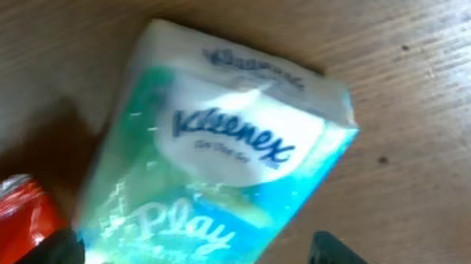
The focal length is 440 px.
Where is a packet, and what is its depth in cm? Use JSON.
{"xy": [232, 132], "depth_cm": 9.8}
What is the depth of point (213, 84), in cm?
9.6
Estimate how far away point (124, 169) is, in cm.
10.4
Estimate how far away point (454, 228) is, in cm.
15.2
